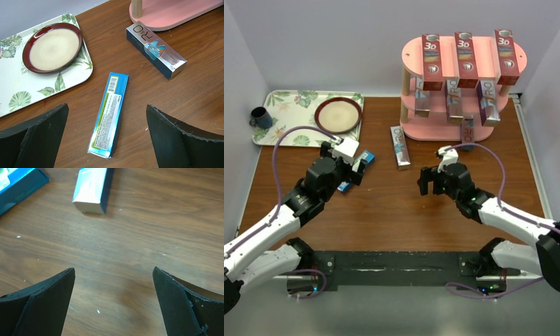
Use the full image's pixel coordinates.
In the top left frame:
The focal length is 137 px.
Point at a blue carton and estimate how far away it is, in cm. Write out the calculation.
Position in the image: (108, 113)
Edges: (99, 155), (123, 74)
Apparent size = sqrt((123 - 99)^2 + (155 - 74)^2) = 84 px
Real size: about 18.7 cm
Depth = focal length * real size / apparent size = 137 * 18.7 / 84 = 30.5 cm
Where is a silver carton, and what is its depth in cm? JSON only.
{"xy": [155, 51], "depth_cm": 34.5}
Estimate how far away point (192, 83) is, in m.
0.335
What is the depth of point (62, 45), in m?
0.443
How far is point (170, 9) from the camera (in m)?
0.409
